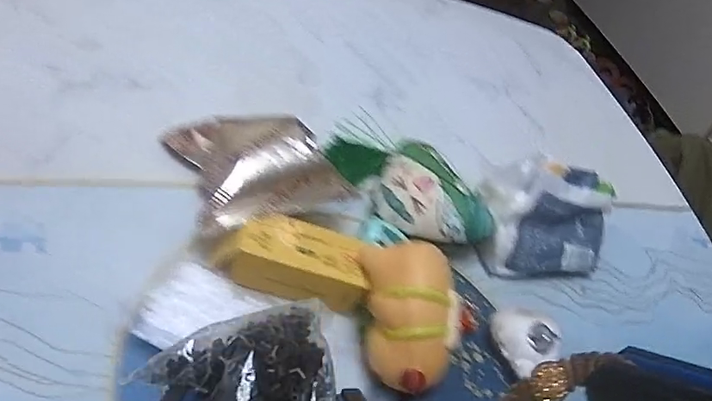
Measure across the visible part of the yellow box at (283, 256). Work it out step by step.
Real size ≈ 7.7 cm
Edges: (222, 240), (366, 278)
Apparent size = √((366 - 222)² + (278 - 240)²) = 149 px
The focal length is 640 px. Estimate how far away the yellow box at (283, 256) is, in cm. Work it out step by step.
Depth = focal length · real size / apparent size = 640 · 7.7 / 149 = 33.1 cm
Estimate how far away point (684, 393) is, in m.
0.15
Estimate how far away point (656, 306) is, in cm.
44.4
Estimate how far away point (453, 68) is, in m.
0.55
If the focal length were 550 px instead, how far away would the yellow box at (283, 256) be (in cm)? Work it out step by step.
Depth = focal length · real size / apparent size = 550 · 7.7 / 149 = 28.4 cm
